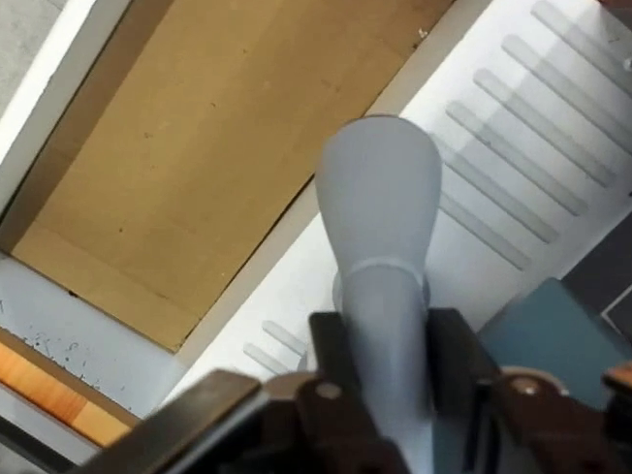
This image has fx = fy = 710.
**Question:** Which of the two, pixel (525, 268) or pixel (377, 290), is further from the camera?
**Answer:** pixel (525, 268)

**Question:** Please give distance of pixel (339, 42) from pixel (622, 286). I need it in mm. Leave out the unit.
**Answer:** 217

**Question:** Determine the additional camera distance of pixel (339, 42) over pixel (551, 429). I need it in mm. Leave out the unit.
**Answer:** 319

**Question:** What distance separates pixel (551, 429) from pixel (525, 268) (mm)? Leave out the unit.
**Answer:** 269

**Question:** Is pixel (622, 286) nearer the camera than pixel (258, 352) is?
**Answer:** yes

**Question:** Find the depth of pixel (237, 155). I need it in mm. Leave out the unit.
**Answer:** 458

